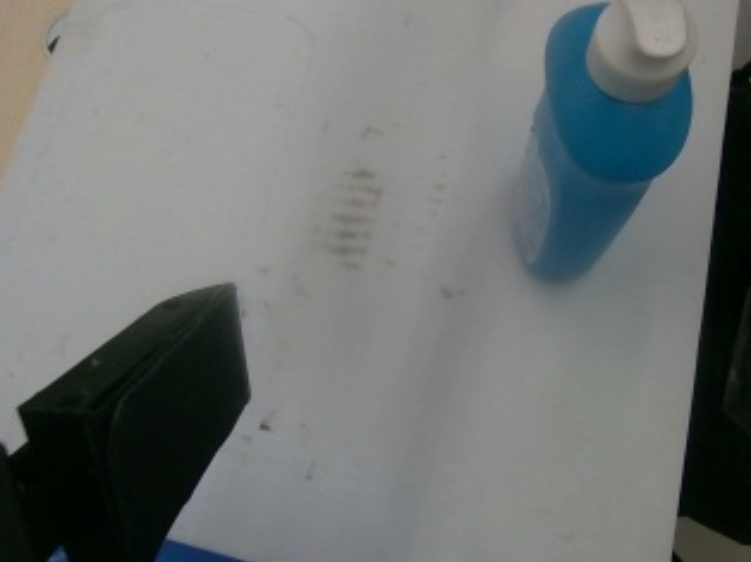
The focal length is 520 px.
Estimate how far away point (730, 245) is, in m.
0.460
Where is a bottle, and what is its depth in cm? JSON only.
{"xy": [611, 125], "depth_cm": 18.6}
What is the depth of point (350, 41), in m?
0.388
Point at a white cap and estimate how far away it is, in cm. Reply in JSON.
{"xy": [642, 49], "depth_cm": 15.7}
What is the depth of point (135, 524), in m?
0.063
